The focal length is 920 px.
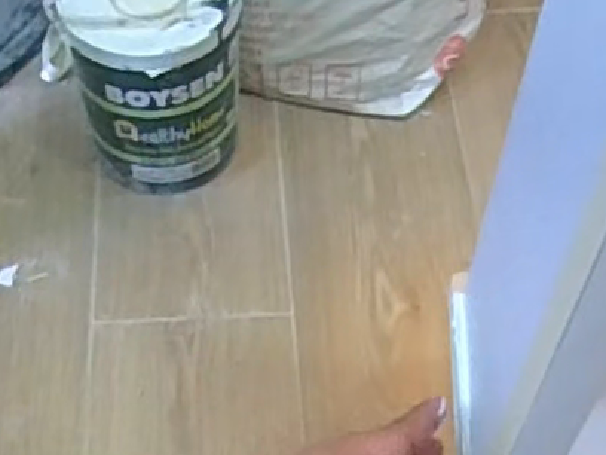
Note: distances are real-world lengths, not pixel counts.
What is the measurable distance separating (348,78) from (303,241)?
19.8cm

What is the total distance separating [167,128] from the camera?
91.1cm

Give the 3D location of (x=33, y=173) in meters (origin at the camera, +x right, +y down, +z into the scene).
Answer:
(-0.307, -0.063, 1.027)

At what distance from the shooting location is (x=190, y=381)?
0.889 metres

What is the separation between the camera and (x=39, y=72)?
3.573 feet

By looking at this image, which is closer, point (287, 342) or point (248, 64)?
point (287, 342)

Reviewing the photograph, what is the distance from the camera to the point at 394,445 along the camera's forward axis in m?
0.439

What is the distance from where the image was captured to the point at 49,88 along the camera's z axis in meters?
1.088

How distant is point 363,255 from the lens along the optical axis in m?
0.973

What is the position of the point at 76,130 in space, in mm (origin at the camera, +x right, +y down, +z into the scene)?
(-262, -114, 1053)

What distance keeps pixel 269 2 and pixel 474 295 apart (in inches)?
21.53

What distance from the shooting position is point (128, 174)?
1.003 metres

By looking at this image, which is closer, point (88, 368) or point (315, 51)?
point (88, 368)

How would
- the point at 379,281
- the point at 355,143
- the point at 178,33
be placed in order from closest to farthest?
1. the point at 178,33
2. the point at 379,281
3. the point at 355,143

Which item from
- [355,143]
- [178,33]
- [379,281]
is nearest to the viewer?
[178,33]

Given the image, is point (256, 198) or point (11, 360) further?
point (256, 198)

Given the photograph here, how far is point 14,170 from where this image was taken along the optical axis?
40.49 inches

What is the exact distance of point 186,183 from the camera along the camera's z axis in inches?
39.80

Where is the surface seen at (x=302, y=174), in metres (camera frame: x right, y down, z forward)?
(-0.001, -0.058, 1.029)

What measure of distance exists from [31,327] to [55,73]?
0.330 m

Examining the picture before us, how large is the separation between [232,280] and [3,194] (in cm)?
28.4

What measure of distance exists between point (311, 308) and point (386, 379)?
0.106 m

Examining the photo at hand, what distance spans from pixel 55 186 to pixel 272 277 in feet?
0.892
